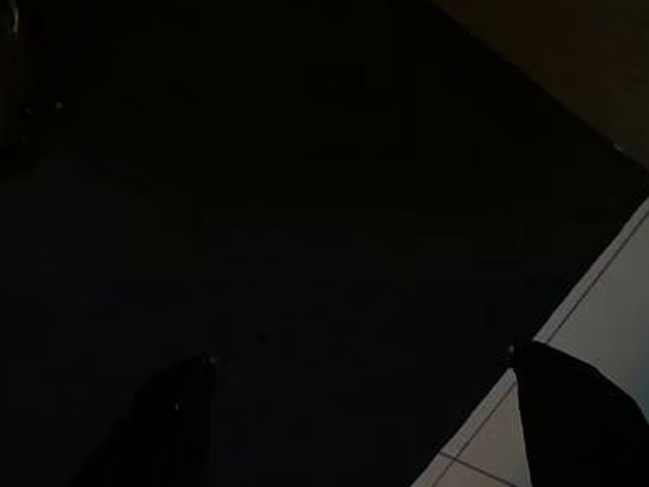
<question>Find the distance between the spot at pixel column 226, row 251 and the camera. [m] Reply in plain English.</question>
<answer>0.610 metres, roughly.</answer>
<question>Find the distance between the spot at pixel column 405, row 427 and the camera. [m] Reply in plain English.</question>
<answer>0.685 metres, roughly.</answer>
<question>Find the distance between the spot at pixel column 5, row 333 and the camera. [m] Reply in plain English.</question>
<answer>0.627 metres, roughly.</answer>
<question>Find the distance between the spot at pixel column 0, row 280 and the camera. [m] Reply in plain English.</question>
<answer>0.578 metres, roughly.</answer>
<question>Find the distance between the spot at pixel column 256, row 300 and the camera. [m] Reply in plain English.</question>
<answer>0.623 metres, roughly.</answer>
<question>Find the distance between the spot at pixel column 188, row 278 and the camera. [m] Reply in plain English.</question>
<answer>0.608 metres, roughly.</answer>
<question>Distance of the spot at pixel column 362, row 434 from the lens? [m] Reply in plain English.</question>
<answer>It's 0.677 metres away.</answer>
